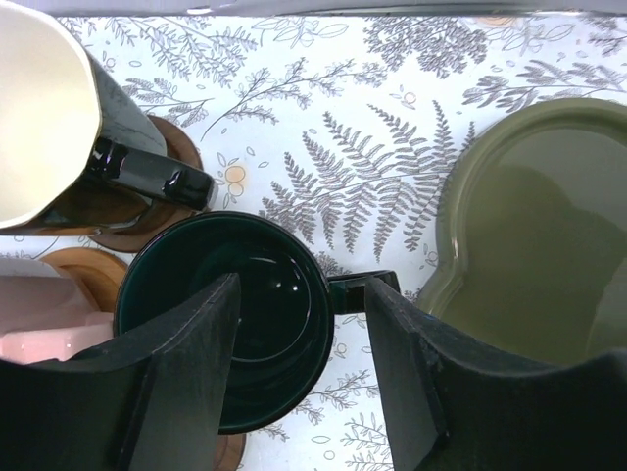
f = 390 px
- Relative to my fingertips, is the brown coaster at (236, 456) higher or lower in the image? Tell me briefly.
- In the image, the brown coaster at (236, 456) appears lower than the fingertips.
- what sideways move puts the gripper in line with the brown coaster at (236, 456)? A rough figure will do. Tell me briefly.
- My estimate is 4 centimeters left.
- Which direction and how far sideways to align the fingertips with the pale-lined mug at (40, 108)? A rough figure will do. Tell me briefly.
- Estimate: 10 centimeters left.
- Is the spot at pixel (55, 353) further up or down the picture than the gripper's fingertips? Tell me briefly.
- In the picture, the spot at pixel (55, 353) appears further down.
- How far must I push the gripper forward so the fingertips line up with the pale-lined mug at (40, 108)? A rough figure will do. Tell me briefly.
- That'd be 5 centimeters.
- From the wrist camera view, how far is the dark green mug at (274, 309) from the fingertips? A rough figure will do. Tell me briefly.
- I estimate 4 centimeters.
